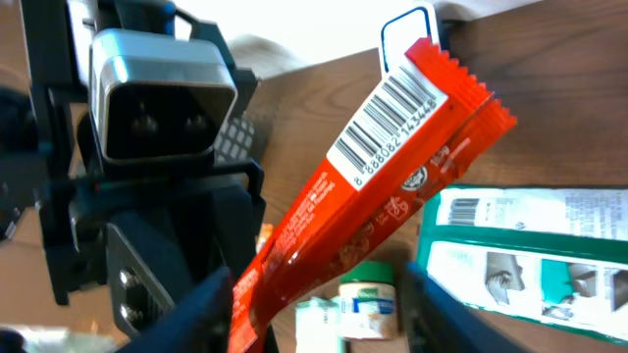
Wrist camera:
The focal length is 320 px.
The arm nudges the jar directly toward the barcode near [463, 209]. In which image direction does the jar move, left or right? Answer in JSON. Answer: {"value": "right"}
In a horizontally flipped copy of this photo, is the barcode to the left or right of the jar? Answer in JSON. Answer: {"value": "left"}
If a depth image from this camera shows near things brighter, would the jar appear brighter than the packet near [426, 98]? Answer in JSON. Answer: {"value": "no"}
